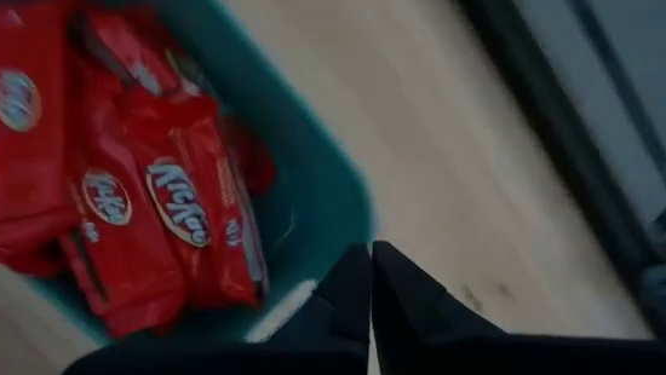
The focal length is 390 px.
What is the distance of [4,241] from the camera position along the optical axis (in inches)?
4.24

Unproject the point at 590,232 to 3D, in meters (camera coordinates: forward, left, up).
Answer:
(0.231, -0.148, -0.026)

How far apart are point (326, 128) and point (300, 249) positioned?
5.7 centimetres

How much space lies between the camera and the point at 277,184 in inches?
7.03

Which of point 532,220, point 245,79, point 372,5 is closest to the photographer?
point 245,79

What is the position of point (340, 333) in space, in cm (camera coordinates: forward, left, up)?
(6.0, -0.1, -2.2)

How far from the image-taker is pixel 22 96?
0.11m

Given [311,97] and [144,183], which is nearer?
[144,183]

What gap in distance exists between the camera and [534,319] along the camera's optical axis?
0.729ft

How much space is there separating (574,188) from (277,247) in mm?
167

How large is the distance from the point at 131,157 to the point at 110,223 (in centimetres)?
2.2

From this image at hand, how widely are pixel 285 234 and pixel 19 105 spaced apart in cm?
10.8

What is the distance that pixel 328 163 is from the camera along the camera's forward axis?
0.597ft

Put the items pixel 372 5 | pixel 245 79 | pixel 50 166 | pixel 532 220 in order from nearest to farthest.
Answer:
pixel 50 166 → pixel 245 79 → pixel 372 5 → pixel 532 220

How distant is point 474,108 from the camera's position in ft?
0.69

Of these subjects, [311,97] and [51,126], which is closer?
[51,126]

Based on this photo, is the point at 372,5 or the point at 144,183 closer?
the point at 144,183

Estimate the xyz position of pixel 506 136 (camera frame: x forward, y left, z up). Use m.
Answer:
(0.215, -0.093, 0.028)

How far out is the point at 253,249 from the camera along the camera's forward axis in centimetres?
14.5

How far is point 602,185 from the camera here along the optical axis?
0.703ft

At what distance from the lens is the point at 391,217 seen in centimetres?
19.8

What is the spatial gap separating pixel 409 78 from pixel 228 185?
111mm
